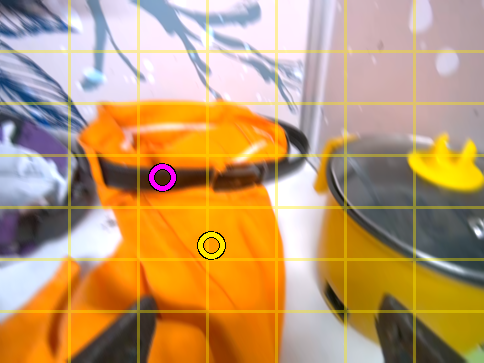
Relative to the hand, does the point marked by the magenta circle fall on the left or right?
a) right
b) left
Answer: b) left
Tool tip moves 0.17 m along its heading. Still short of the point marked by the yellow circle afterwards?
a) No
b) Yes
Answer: a) No
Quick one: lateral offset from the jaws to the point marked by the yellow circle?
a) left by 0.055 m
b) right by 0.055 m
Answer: a) left by 0.055 m
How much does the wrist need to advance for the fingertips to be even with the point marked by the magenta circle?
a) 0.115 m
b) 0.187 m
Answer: b) 0.187 m
